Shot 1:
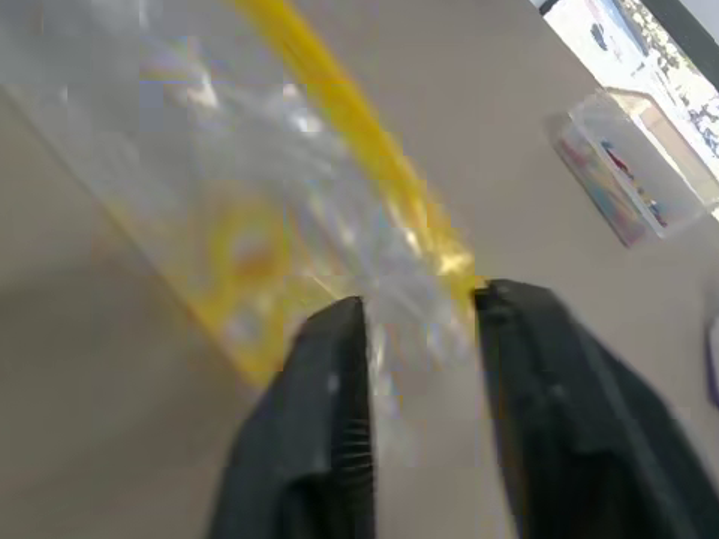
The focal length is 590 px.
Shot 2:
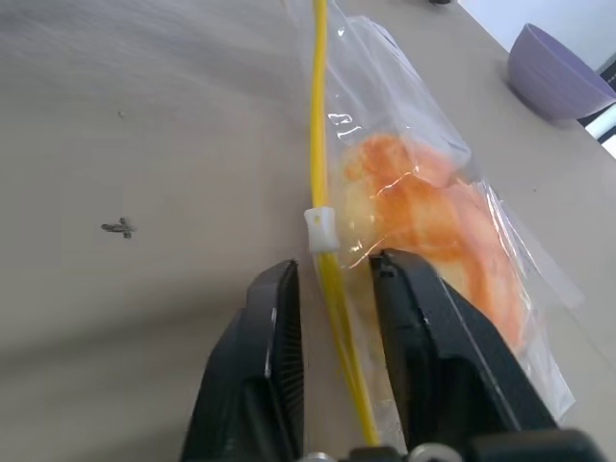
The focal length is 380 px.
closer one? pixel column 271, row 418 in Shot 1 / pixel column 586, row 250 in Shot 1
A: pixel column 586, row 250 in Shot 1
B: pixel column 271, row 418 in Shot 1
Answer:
B
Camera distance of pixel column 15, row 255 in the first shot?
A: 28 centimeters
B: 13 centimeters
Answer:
B
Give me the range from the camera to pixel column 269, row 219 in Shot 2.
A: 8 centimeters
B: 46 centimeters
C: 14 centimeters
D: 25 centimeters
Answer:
C
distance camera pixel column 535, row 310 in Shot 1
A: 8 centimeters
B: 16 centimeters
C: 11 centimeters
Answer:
A
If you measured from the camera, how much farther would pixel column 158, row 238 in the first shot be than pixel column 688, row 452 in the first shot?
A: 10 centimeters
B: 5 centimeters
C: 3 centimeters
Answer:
A
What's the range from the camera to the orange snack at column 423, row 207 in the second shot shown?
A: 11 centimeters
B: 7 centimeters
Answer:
A
